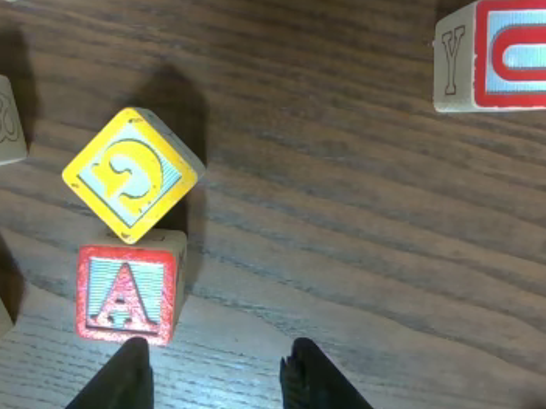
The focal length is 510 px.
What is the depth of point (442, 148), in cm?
17.1
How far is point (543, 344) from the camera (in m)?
0.177
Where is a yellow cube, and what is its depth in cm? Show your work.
Location: (136, 170)
Opposite edges: (97, 136), (170, 208)
Size in the image = √((170 − 97)² + (208 − 136)²) = 103 px
True size ≈ 3.0 cm
Distance = focal length × true size ÷ size in the image = 510 × 3.0 ÷ 103 = 14.9 cm
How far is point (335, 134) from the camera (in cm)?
17.3
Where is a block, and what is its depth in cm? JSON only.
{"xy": [512, 39], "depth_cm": 13.7}
